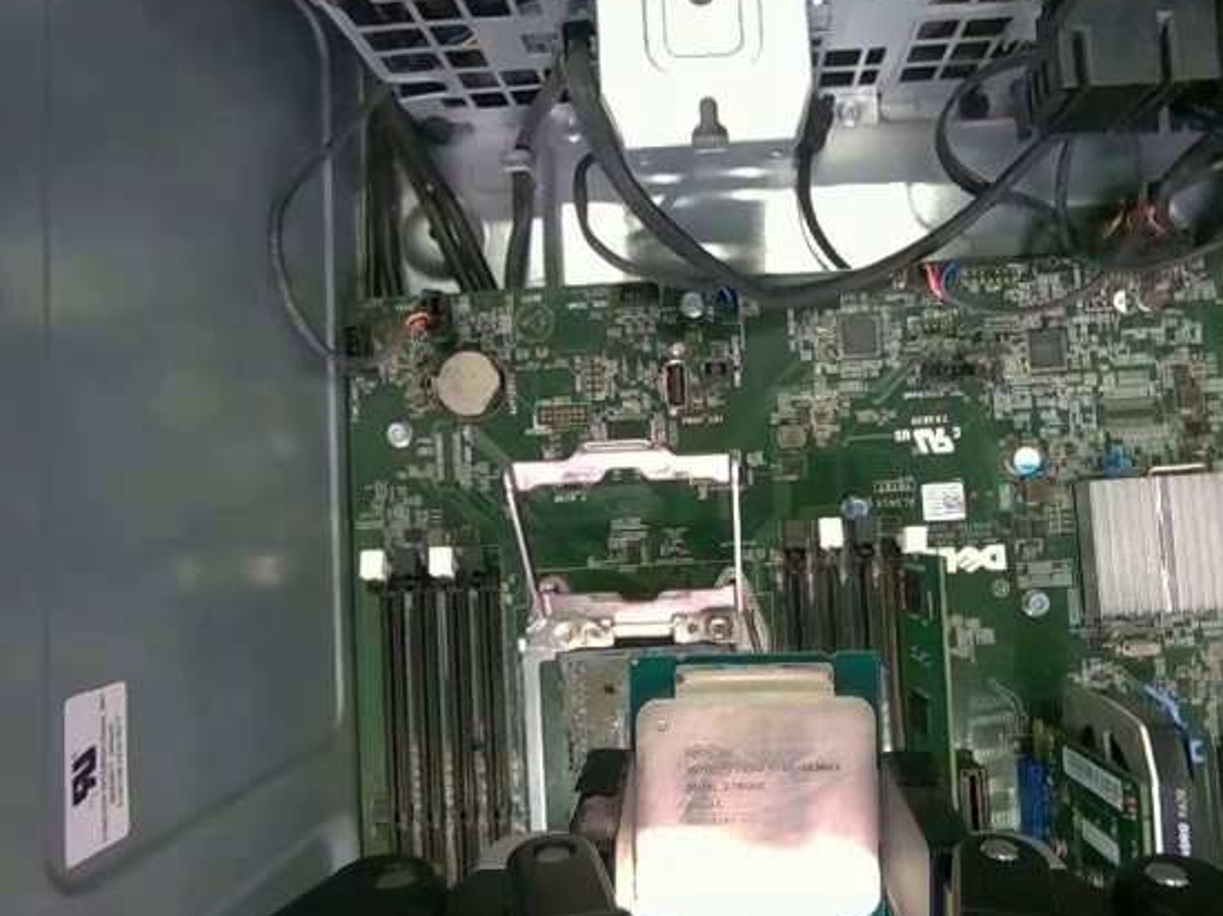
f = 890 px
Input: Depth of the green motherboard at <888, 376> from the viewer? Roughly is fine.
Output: 28 centimetres from the camera.
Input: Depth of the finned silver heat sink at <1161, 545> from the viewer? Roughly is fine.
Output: 26 centimetres from the camera.
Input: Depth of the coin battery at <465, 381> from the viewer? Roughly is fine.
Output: 27 centimetres from the camera.
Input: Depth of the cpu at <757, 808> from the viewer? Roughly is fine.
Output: 15 centimetres from the camera.
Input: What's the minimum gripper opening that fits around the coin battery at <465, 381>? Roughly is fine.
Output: I'd put it at 2 centimetres.
